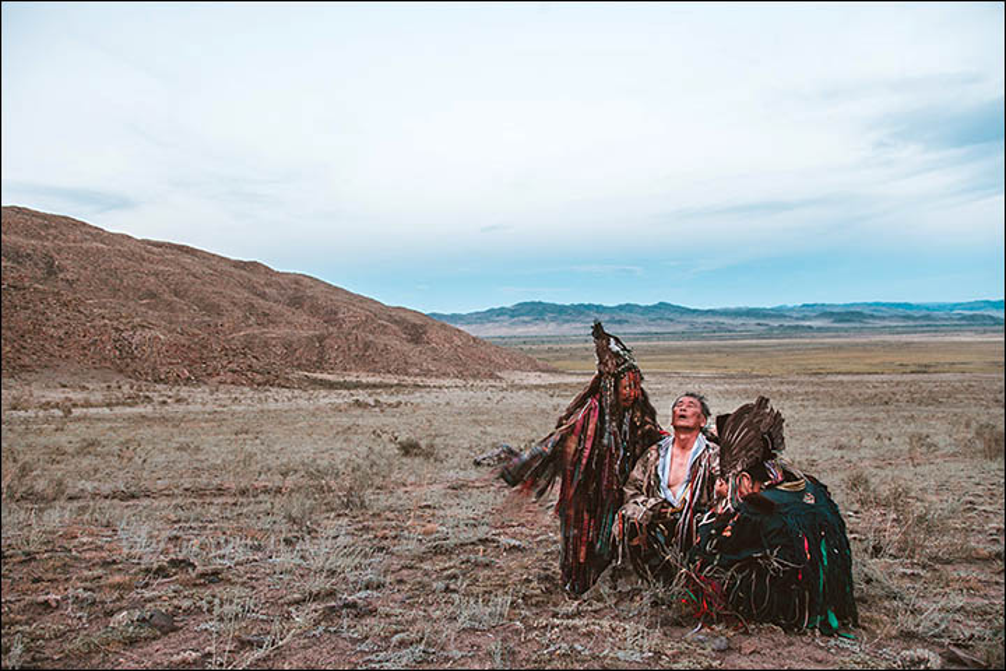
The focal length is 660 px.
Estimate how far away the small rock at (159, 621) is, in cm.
403.5
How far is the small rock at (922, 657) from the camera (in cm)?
339.6
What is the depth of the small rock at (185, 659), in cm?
355.1
